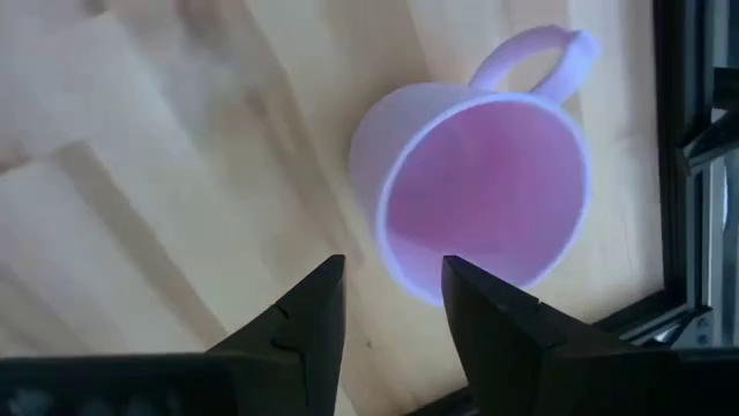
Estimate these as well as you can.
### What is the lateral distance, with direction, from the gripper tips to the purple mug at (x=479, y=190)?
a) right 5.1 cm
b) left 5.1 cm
a)

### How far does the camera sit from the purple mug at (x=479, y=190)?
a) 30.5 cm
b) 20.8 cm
b)

